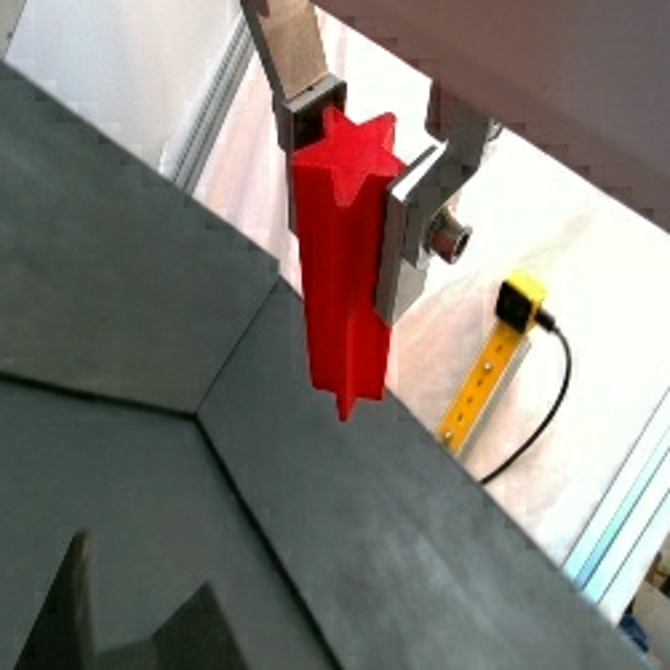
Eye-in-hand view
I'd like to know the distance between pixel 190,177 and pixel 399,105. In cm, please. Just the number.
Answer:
50.2
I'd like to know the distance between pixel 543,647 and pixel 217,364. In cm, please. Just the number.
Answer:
40.6
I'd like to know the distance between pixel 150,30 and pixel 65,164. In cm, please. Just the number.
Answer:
60.6
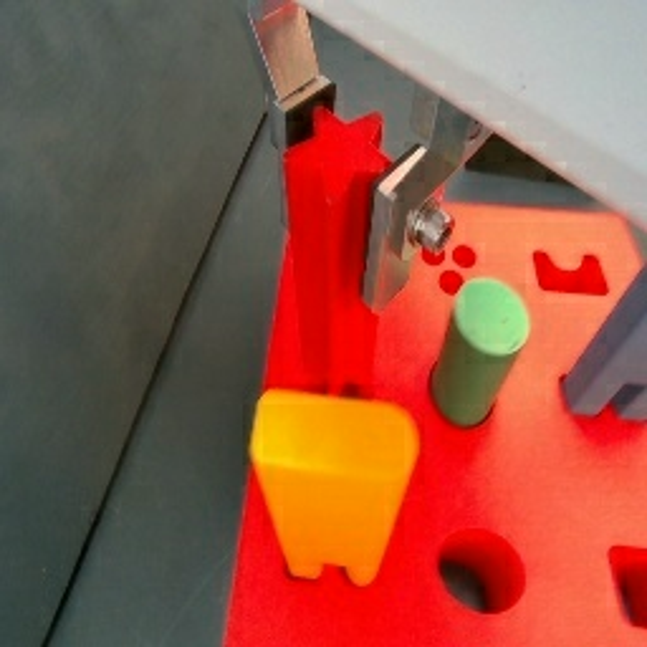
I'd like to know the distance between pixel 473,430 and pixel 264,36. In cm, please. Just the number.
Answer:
16.7
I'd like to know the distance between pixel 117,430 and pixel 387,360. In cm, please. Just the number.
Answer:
17.4
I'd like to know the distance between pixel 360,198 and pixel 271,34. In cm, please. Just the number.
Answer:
4.6
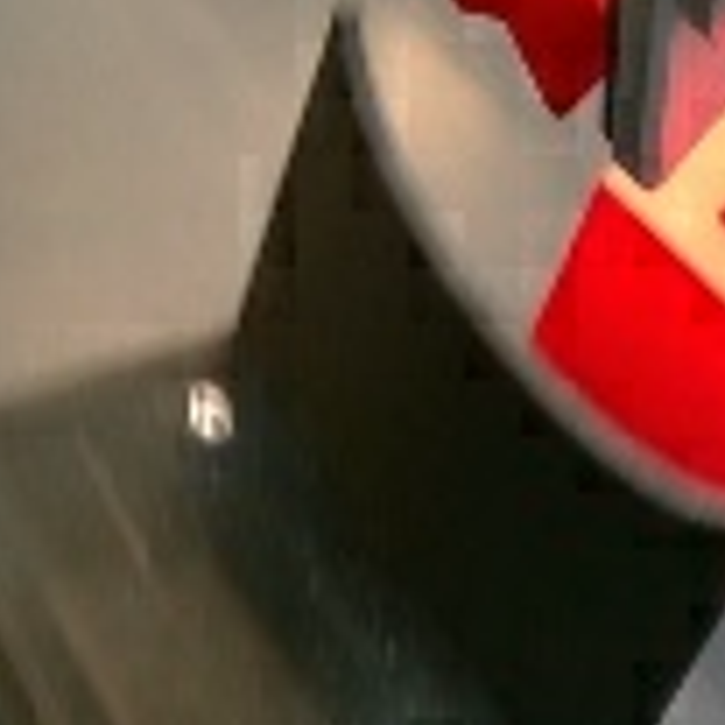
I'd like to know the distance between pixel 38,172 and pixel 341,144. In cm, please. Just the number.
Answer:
9.2
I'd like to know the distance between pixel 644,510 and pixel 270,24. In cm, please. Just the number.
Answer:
23.2
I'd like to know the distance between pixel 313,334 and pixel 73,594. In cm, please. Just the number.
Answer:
6.9
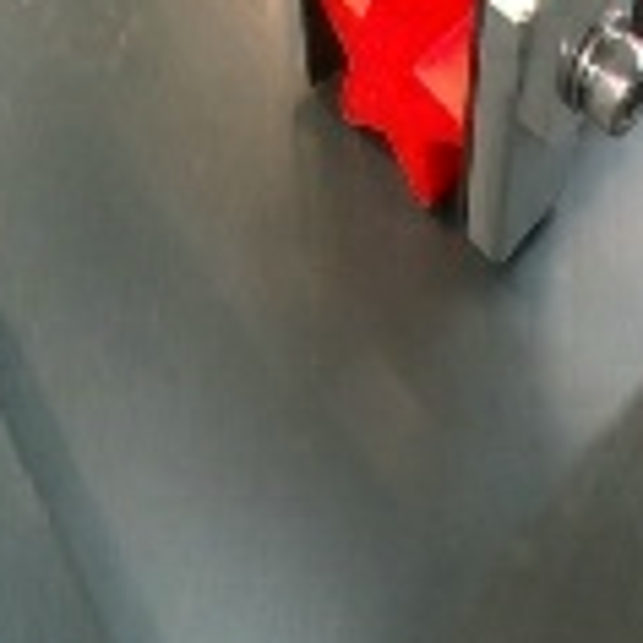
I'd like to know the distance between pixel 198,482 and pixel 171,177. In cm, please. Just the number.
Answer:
4.5
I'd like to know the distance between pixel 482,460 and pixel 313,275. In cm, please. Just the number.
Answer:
3.7
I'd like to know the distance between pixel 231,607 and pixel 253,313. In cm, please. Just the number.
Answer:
3.7
